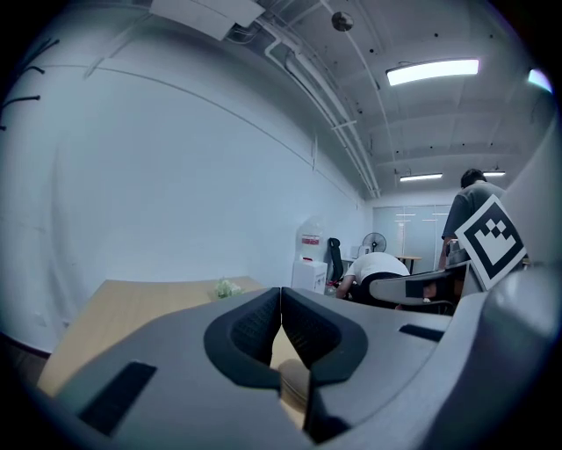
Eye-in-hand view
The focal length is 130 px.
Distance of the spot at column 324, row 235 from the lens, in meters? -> 2.365 meters
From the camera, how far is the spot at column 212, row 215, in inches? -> 39.2 inches
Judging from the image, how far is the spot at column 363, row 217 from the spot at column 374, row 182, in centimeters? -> 156.9 centimeters
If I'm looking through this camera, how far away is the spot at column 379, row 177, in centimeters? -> 504.3 centimeters
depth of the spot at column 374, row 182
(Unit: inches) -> 150.8 inches
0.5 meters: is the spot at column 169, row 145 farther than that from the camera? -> yes
